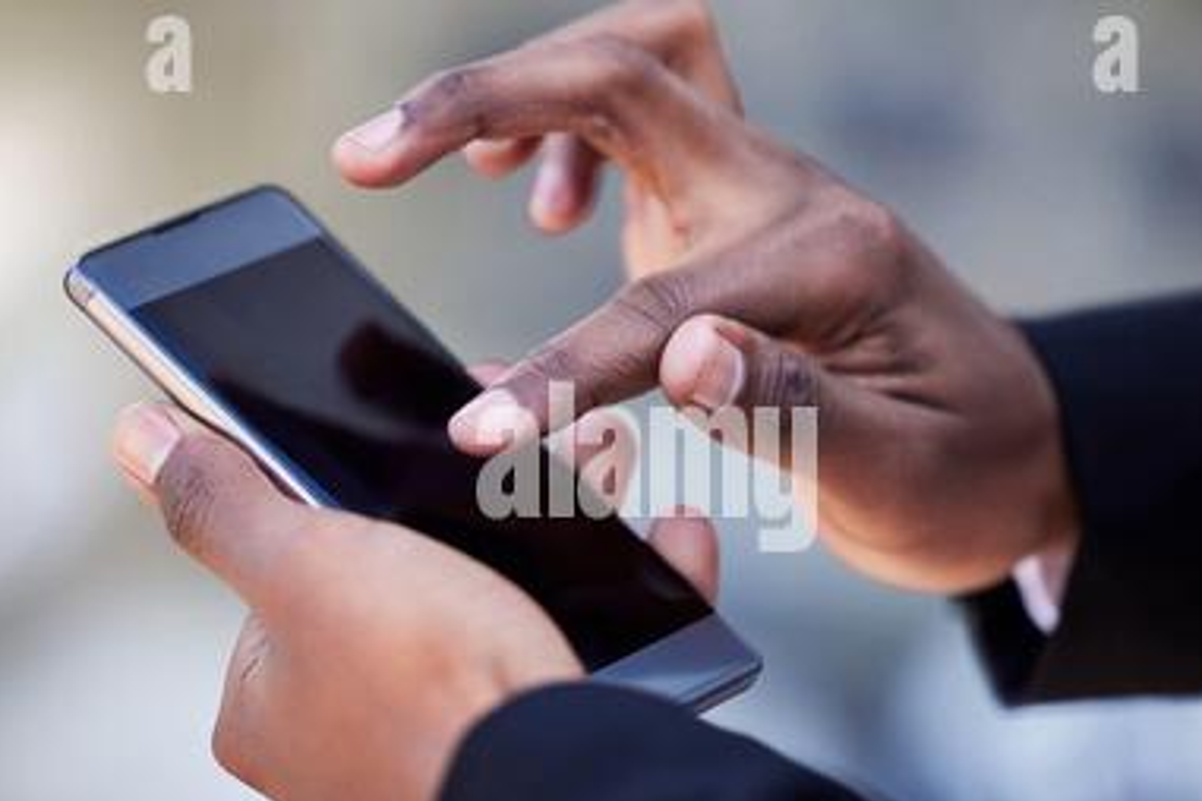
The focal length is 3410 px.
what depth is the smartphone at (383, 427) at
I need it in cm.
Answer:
Approximately 61.8 cm.
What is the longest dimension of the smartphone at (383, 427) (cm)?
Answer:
Approximately 13.6 cm.
